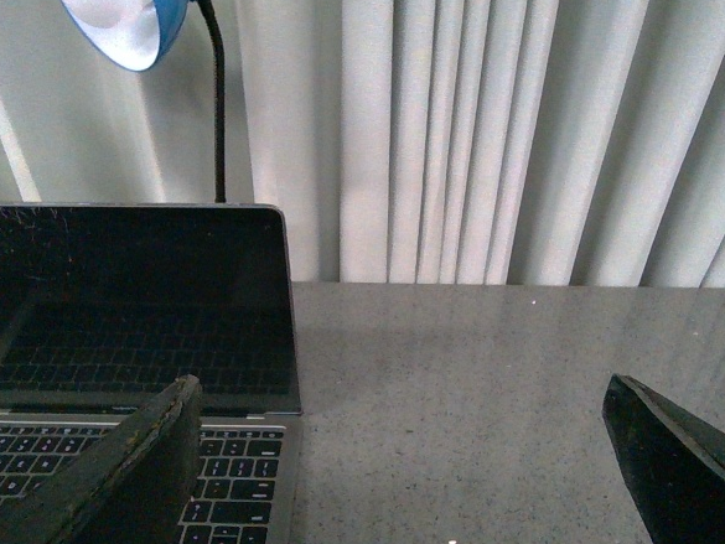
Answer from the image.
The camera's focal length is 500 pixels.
The camera's distance to the surface at (324,210) comes out to 614 mm.
The surface at (87,238) sits 315 mm from the camera.
Along the camera's viewing axis, the blue lamp @ (124,14) is 359 mm out.
The depth of the surface at (620,103) is 551 mm.
Checking the surface at (542,302) against the surface at (130,233), the one with less depth is the surface at (130,233).
The picture puts the surface at (622,350) at a depth of 525 mm.
The estimated depth of the surface at (160,201) from the camera is 577 mm.
Taking depth into account, the surface at (160,201) and the blue lamp @ (124,14) are 251 mm apart.
